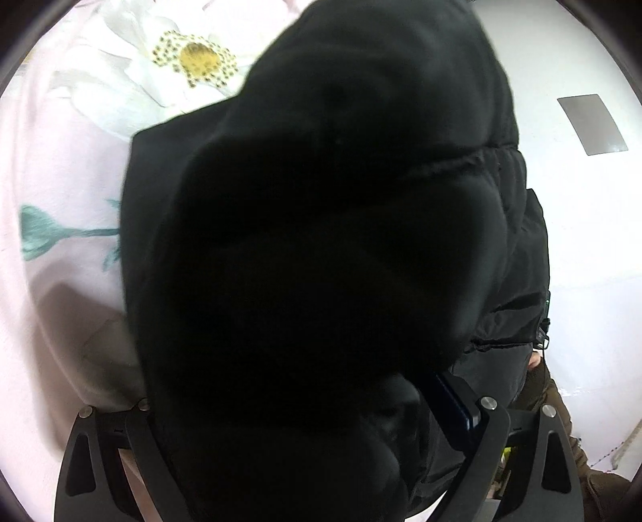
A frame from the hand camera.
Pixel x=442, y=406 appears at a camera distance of 3 in.
